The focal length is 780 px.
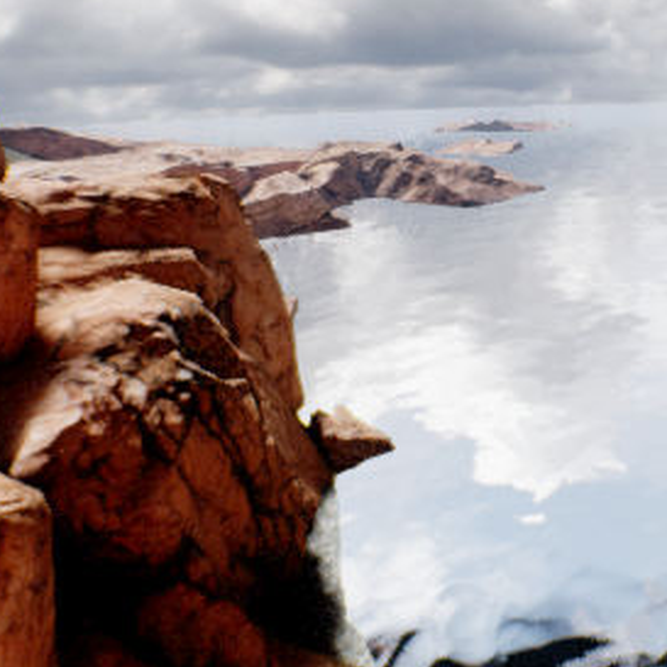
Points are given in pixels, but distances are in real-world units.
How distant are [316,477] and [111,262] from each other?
19.0m

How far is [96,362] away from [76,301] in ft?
26.8

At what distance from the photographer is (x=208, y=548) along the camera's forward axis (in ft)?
124

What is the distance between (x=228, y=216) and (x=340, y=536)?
2626cm

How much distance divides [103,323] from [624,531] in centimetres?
3041

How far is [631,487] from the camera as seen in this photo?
1951 inches

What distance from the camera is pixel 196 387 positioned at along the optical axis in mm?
38565

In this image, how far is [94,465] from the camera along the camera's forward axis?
3388 cm

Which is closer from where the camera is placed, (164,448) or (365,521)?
(164,448)

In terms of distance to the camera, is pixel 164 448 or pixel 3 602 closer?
pixel 3 602

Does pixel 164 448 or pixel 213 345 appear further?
pixel 213 345

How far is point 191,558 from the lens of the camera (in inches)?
1439

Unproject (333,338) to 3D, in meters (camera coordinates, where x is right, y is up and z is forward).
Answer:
(0.51, -0.18, 82.66)

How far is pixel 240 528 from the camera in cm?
4072

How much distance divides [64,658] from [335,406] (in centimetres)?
3632

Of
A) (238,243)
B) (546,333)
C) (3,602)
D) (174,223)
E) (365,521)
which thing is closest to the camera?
(3,602)

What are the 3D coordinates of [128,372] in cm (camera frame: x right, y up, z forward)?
(-860, -141, 3769)

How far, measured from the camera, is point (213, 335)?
42888 millimetres

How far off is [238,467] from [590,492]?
22844 mm

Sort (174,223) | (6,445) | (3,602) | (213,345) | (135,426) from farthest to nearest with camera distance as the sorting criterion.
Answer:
(174,223), (213,345), (135,426), (6,445), (3,602)

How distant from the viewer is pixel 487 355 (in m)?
73.7

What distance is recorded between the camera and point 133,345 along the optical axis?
38.6 meters

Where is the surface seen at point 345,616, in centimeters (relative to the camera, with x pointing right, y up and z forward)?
(108, -1381, 4249)
